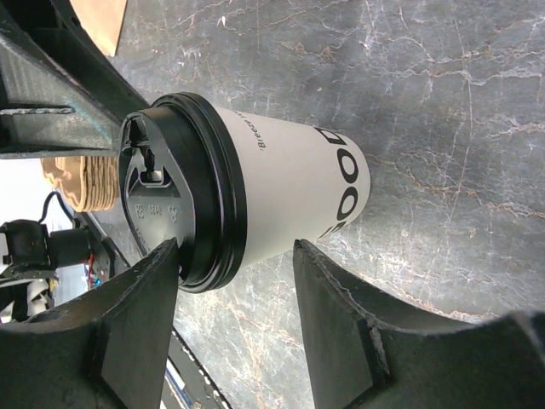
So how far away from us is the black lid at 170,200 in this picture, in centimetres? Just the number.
13.8
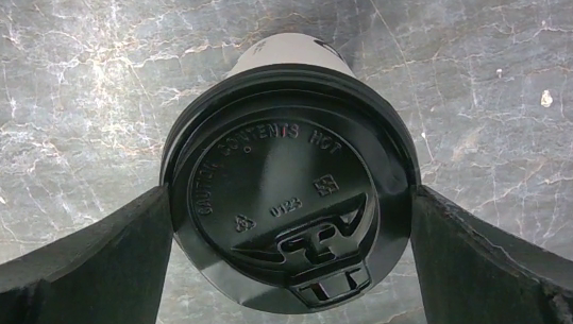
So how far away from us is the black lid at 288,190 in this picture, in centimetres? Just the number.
14.5
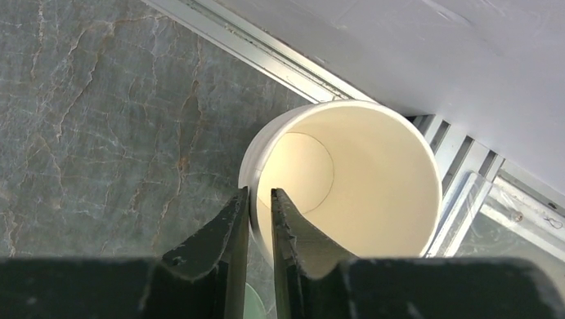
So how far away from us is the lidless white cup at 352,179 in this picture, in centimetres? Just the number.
22.4
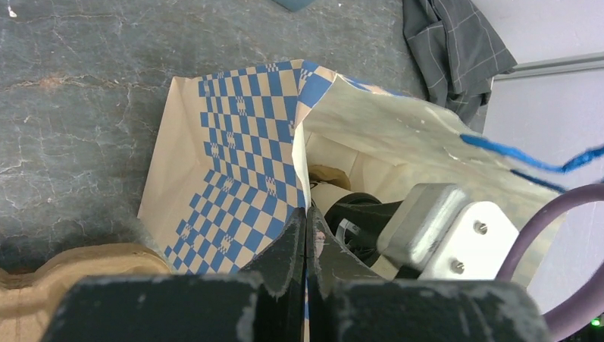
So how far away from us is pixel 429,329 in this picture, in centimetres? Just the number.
3.0
